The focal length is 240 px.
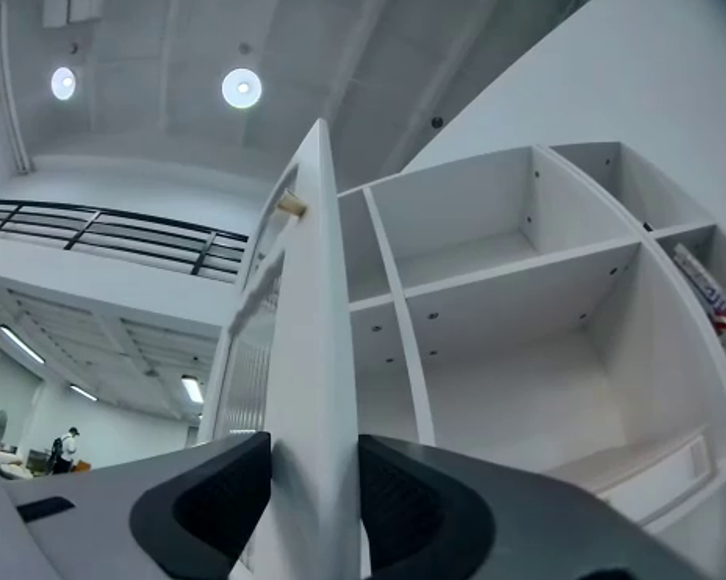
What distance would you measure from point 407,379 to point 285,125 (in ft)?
14.11

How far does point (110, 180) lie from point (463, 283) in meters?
4.44

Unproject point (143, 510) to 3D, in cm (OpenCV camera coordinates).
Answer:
(-4.9, 5.2, 2.5)

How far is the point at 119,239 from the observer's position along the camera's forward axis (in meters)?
1.70

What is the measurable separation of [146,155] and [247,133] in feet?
5.58

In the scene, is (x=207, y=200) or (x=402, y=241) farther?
(x=207, y=200)

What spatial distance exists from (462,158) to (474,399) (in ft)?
1.60

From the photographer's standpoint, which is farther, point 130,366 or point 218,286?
point 130,366

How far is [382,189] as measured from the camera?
1.734 feet

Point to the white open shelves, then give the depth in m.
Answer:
(506, 321), 0.376 m

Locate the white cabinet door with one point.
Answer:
(316, 302)

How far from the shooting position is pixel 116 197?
2049 mm

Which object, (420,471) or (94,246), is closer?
(420,471)

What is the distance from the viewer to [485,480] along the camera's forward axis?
2.26 inches

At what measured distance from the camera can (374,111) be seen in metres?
3.54

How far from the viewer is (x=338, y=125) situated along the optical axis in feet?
11.86

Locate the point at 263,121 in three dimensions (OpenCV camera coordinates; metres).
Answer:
(-1.442, -2.783, 3.245)

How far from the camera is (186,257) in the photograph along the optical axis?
6.599 feet

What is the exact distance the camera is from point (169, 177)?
269.9 cm
